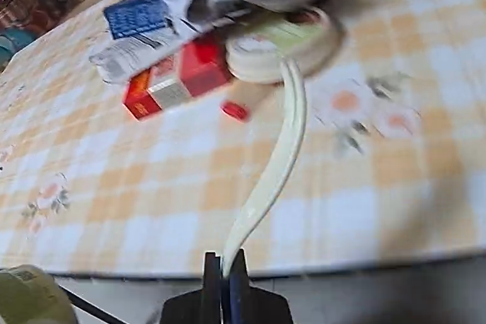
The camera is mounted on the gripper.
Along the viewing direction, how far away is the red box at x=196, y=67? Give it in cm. 29.6 centimeters.
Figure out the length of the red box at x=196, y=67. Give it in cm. 9.4 centimeters.
